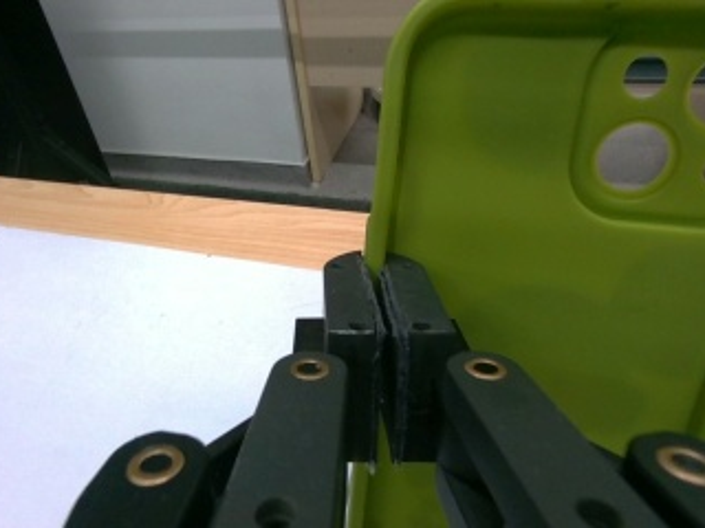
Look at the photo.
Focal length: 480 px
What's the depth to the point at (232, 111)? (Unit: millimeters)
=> Roughly 1447 millimeters.
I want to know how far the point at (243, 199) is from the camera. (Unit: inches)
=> Roughly 61.2 inches.
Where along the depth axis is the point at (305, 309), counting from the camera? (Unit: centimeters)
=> Roughly 29.5 centimeters.
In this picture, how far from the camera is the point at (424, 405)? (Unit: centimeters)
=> Roughly 7.1 centimeters.
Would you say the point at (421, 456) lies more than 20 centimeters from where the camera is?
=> No.
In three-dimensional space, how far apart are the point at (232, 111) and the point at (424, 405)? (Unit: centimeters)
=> Roughly 151.0 centimeters.
